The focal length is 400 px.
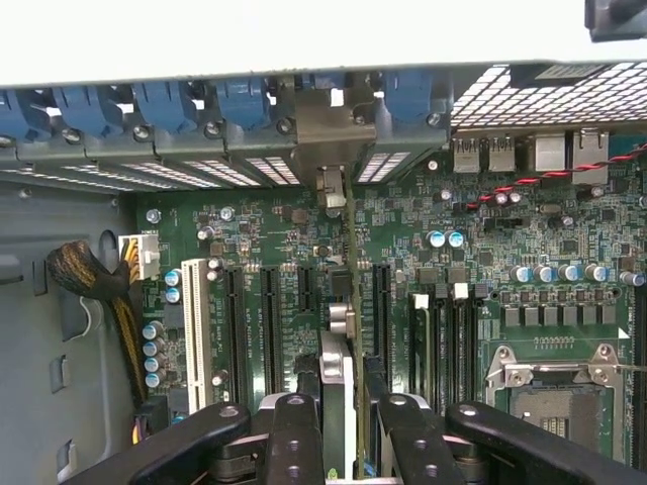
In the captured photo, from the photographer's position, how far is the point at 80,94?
0.10m

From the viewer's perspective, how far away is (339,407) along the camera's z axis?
133mm

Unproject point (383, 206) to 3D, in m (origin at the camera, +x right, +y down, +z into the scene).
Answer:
(0.034, -0.022, 0.218)

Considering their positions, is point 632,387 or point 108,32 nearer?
point 108,32

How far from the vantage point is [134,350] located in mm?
217

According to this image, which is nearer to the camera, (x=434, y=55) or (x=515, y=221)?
(x=434, y=55)

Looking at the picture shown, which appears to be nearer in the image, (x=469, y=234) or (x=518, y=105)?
(x=518, y=105)

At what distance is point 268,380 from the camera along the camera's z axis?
0.735 ft

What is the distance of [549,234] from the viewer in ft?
0.71

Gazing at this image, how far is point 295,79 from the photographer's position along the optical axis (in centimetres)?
10.6

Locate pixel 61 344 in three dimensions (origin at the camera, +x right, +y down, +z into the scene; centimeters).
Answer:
(-11.3, 4.2, 17.0)

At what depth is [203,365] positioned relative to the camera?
0.707 feet

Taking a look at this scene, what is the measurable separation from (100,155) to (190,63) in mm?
59

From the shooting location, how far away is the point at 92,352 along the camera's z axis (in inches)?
7.53

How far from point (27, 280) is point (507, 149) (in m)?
0.22

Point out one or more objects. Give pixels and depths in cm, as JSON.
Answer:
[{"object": "motherboard", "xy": [505, 244], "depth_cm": 21.7}]

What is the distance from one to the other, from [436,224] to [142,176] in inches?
5.82

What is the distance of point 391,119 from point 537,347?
17.5 cm
